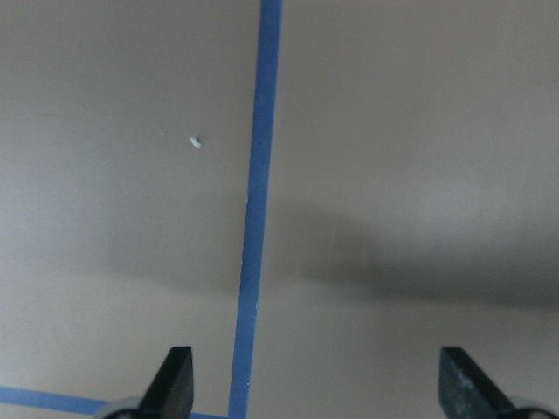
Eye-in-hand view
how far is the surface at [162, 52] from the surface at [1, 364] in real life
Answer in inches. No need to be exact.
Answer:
Looks like 7 in.
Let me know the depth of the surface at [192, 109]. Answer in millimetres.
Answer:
Estimated at 195 mm.
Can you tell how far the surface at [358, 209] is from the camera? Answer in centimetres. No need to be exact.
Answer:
Around 20 cm.
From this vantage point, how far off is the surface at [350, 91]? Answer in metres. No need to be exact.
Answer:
0.19 m.
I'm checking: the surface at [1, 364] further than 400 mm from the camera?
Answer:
no
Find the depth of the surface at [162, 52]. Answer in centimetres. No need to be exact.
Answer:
Its depth is about 19 cm.
